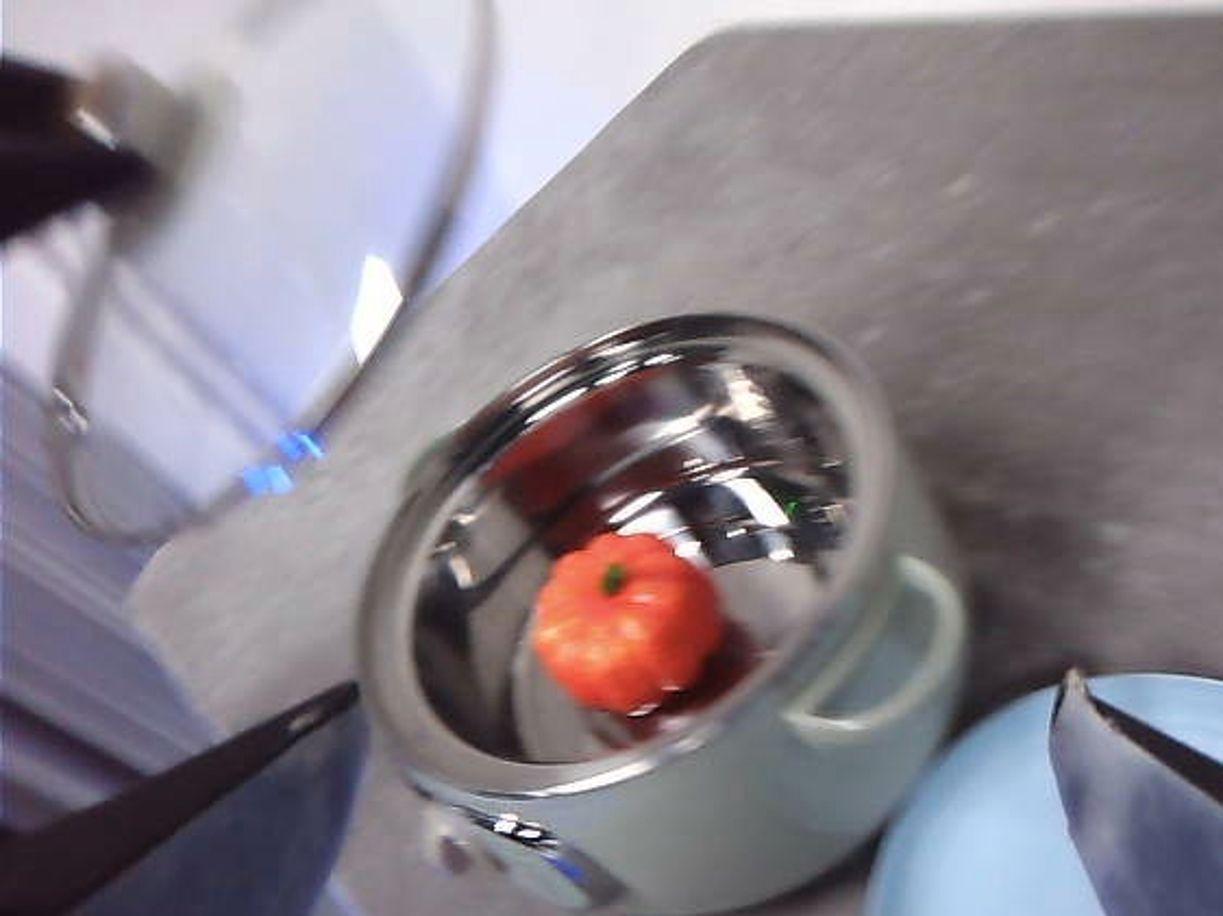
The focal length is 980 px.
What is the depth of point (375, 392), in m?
0.797
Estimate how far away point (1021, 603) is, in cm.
43.8
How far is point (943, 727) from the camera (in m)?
0.378
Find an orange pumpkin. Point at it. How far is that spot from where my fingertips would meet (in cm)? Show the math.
Where the fingertips would meet: at (712, 708), depth ≈ 13.4 cm
Orange pumpkin: at (627, 621), depth ≈ 39.5 cm
Ahead = object depth - fingertip depth = 39.5 - 13.4 = 26.1 cm
Right of the fingertips ≈ -3.5 cm
Down from the fingertips ≈ 1.5 cm
Distance = √(ahead² + right² + down²) = √(26.1² + (-3.5)² + 1.5²) = 26.4 cm
